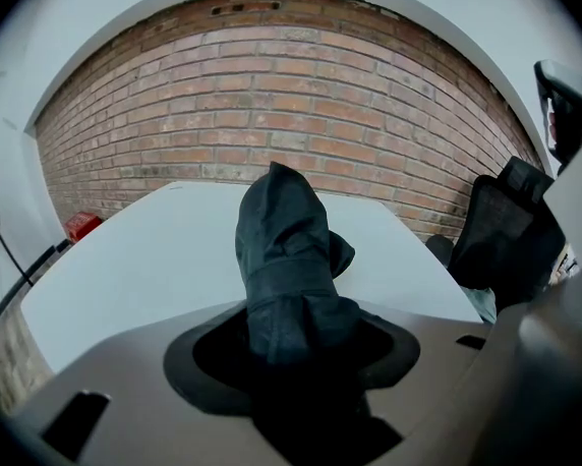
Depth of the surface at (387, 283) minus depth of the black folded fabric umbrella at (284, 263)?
The surface at (387, 283) sits 0.113 meters further back.
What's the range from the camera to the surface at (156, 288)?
The surface at (156, 288) sits about 0.163 meters away.
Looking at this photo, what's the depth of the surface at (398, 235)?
Somewhere near 0.330 meters.
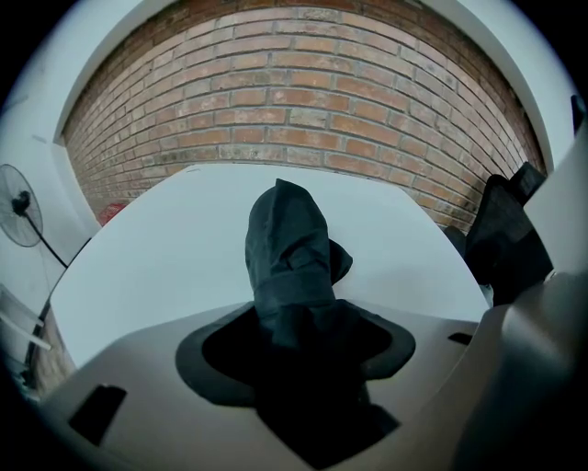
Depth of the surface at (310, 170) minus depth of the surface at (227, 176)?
The surface at (310, 170) sits 0.065 meters further back.
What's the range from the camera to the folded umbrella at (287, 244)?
The folded umbrella at (287, 244) sits about 0.104 meters away.
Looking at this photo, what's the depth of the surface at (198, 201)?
Somewhere near 0.250 meters.
